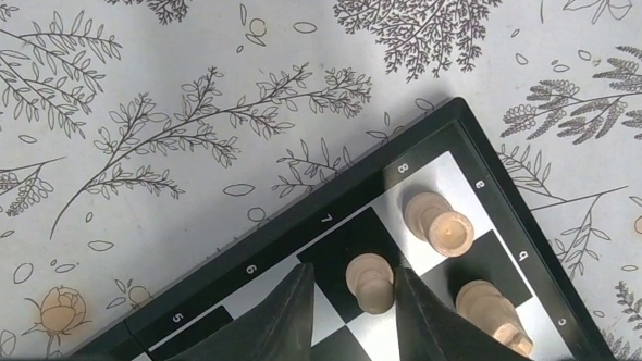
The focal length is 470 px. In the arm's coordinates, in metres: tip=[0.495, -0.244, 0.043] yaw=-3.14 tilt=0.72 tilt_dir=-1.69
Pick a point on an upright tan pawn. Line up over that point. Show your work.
Upright tan pawn: at (372, 283)
Spot straight below the gripper: (354, 267)
Error right in the picture ≈ 0.005 m
Error up in the picture ≈ -0.003 m
Picture right, in the arm's axes = (cos(yaw), sin(yaw)) = (cos(-3.14), sin(-3.14)) = (-1.000, -0.002)
Picture up, in the arm's axes = (-sin(yaw), cos(yaw)) = (0.002, -1.000)
Move = error right * picture right + error up * picture up = 0.005 * (-1.000, -0.002) + (-0.003) * (0.002, -1.000) = (-0.005, 0.003) m
Goal = tip + move = (0.495, -0.244) + (-0.005, 0.003) = (0.490, -0.241) m
Length of the move = sqrt((-0.005)^2 + 0.003^2) = 0.006 m
Lined up to begin with (within 0.02 m)? 0.006 < 0.02, so yes
